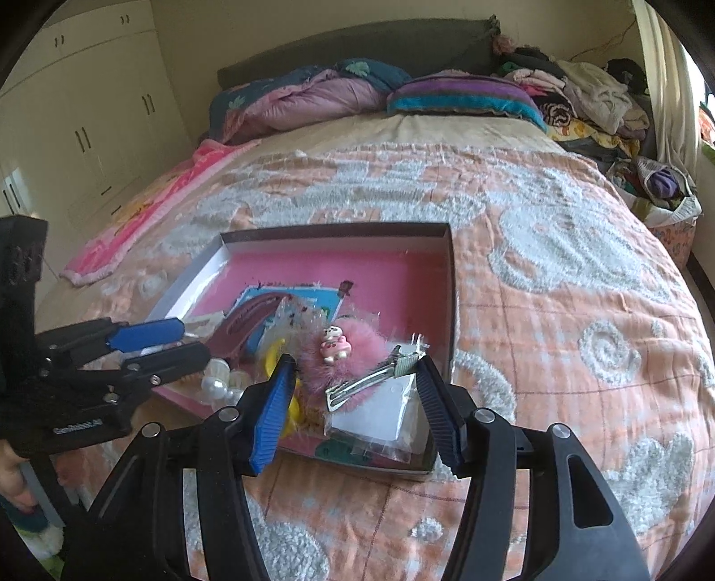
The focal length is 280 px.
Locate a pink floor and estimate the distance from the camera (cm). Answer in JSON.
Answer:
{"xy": [384, 268], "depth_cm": 27.7}

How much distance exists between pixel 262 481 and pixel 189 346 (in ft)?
0.356

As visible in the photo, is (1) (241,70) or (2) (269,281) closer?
(2) (269,281)

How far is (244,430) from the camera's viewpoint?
0.226ft

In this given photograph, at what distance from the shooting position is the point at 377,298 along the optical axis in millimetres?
250

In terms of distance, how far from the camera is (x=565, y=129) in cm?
88.8

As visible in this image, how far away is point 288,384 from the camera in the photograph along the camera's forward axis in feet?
0.332

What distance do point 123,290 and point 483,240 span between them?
587 millimetres

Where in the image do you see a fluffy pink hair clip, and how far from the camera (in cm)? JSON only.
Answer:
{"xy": [344, 353], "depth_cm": 10.2}

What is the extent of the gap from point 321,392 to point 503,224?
30.8 cm

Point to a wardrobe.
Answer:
(88, 111)

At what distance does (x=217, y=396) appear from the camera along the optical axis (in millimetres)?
162

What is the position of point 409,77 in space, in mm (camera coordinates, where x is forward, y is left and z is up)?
(1037, -255, 1044)

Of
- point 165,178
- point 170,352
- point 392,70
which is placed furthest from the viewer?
point 165,178

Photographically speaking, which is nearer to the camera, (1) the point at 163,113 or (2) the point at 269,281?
(2) the point at 269,281

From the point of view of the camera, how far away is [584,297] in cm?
20.0

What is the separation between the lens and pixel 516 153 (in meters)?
0.454

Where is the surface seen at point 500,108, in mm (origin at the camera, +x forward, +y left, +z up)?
(750, -530, 675)

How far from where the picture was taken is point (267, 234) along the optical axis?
32.7 cm

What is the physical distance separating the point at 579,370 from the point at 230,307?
340 millimetres
